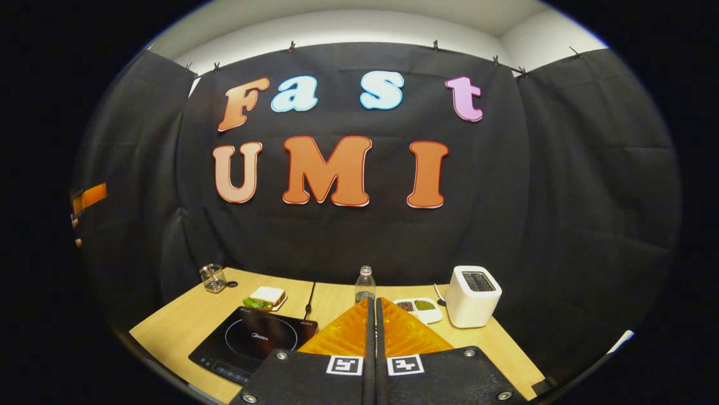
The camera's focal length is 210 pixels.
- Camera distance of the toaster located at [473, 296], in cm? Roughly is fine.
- 42 cm
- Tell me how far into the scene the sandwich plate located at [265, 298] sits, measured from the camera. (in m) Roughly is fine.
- 0.55 m
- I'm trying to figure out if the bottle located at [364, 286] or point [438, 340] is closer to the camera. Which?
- Point [438, 340]
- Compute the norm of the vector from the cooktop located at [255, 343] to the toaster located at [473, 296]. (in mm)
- 558 mm
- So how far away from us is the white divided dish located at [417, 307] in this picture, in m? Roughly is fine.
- 0.56 m
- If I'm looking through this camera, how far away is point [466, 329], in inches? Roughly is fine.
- 17 in
